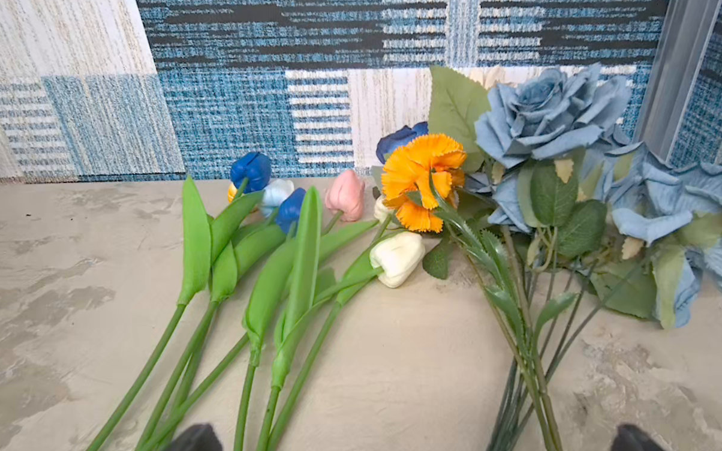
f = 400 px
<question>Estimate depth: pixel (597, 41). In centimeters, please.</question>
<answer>Roughly 41.1 centimeters</answer>
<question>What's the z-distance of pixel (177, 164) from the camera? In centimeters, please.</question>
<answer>Roughly 53.7 centimeters</answer>
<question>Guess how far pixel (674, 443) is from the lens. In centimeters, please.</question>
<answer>Roughly 19.8 centimeters</answer>
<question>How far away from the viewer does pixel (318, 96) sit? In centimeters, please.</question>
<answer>Roughly 47.9 centimeters</answer>
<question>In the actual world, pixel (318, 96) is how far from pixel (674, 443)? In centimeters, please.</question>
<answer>Roughly 43.3 centimeters</answer>
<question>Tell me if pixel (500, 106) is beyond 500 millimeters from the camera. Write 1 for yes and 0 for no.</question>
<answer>0</answer>
